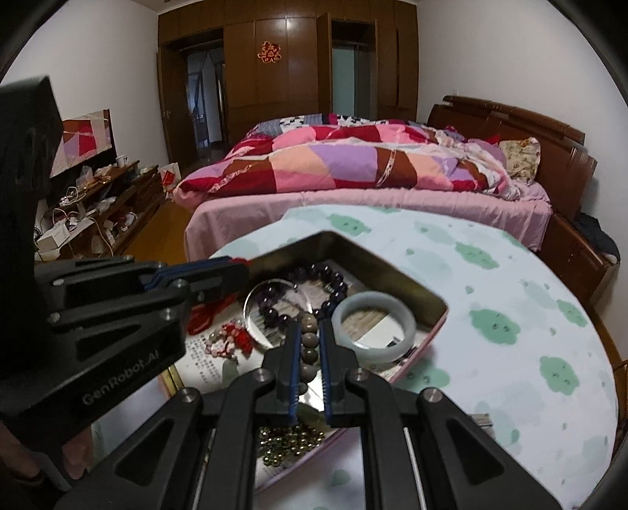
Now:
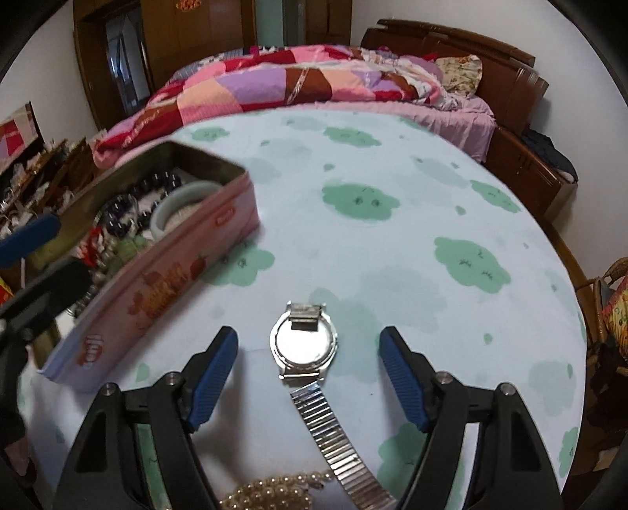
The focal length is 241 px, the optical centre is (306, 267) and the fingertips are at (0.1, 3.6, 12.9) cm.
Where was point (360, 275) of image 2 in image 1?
[503, 390]
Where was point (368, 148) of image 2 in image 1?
[491, 270]
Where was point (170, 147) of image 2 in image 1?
[332, 239]
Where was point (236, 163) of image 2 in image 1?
[432, 291]
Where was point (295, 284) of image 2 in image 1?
[466, 398]
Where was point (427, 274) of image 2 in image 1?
[536, 386]
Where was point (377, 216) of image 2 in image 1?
[508, 340]
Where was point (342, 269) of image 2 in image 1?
[492, 386]
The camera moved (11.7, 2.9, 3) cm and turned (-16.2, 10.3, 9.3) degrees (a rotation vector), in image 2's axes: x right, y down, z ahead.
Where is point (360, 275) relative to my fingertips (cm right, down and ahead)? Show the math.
In image 1: (503, 390)
Lens distortion: too large to triangulate
Depth ≈ 15.3 cm
Right of the camera = (x - centre x) × depth / focal length = (360 - 306) × 15.3 / 241 = 3.4 cm
Down from the camera = (y - centre y) × depth / focal length = (275 - 267) × 15.3 / 241 = 0.5 cm
Offset = (right, down, depth) - fingertips = (3.4, 0.5, 15.3) - (0.1, 3.6, 12.9) = (3.3, -3.1, 2.4) cm
If I closed now, would that point be between the fingertips? no
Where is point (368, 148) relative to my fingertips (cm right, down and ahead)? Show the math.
In image 1: (491, 270)
Lens distortion: too large to triangulate
Depth ≈ 24.1 cm
Right of the camera ≈ 7.0 cm
Down from the camera ≈ -13.5 cm
Offset = (right, down, depth) - fingertips = (7.0, -13.5, 24.1) - (0.1, 3.6, 12.9) = (6.9, -17.1, 11.2) cm
If I closed now, would that point be between the fingertips? no
